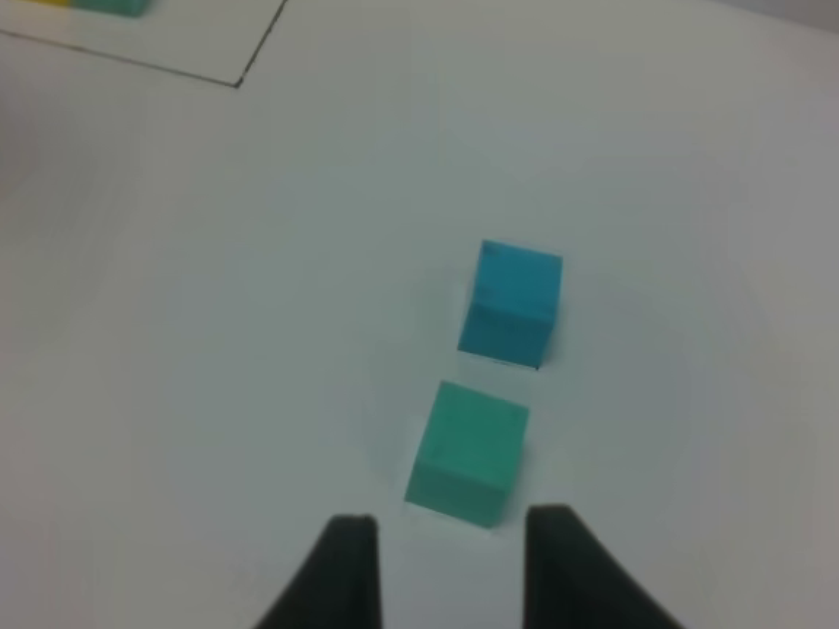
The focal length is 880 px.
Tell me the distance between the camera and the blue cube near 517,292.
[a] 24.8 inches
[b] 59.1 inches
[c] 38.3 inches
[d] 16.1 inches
d
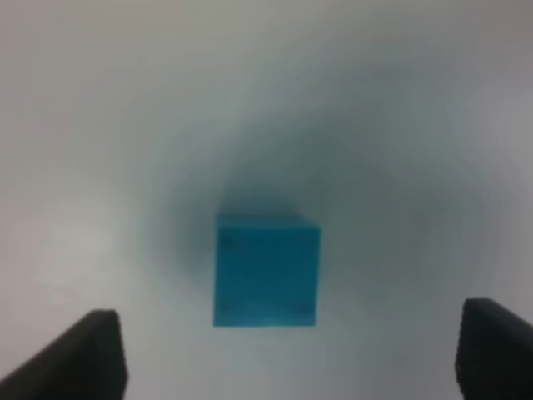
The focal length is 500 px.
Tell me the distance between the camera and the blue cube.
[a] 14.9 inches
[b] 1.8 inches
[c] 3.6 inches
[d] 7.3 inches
d
